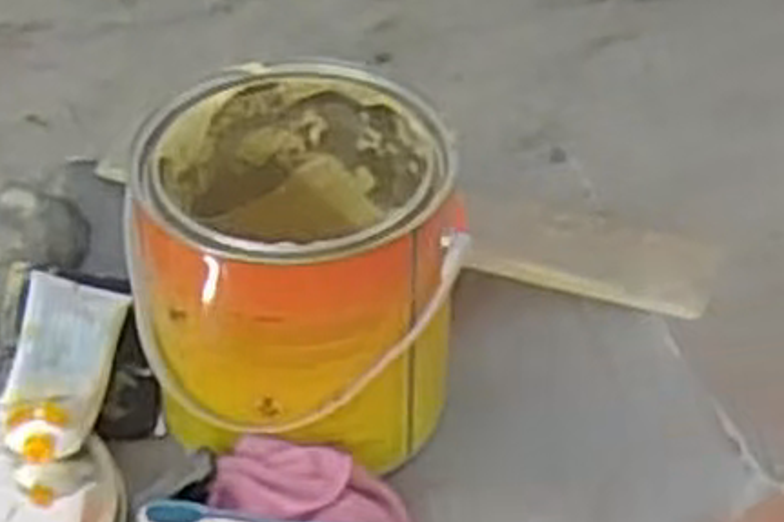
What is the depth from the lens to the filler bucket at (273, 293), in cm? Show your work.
Edges: (304, 60), (307, 443)
Physical size across the view ≈ 19.7 cm
Apparent size = sqrt((307 - 304)^2 + (443 - 60)^2) = 383 px
Focal length ≈ 1370 px
Depth = focal length * physical size / apparent size = 1370 * 19.7 / 383 = 70.5 cm
